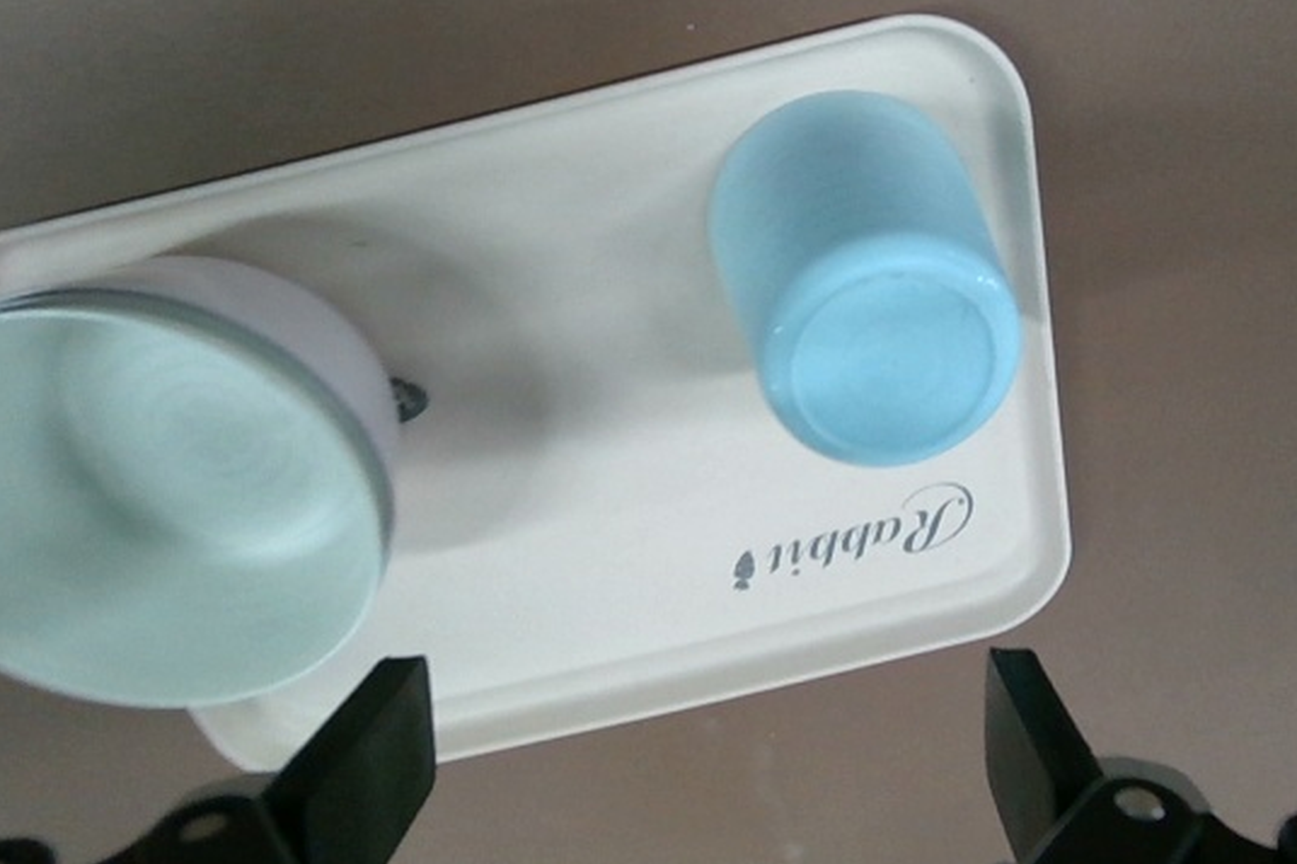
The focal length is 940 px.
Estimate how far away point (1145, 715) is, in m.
0.382
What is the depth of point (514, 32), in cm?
24.2
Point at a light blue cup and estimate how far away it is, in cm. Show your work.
Position in the image: (852, 250)
Edges: (741, 323), (988, 231)
Span in pixels = √((988 − 741)² + (323 − 231)²) = 264 px
True span ≈ 5.7 cm
Distance = focal length × true span ÷ span in pixels = 940 × 5.7 ÷ 264 = 20.3 cm
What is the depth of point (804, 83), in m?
0.253
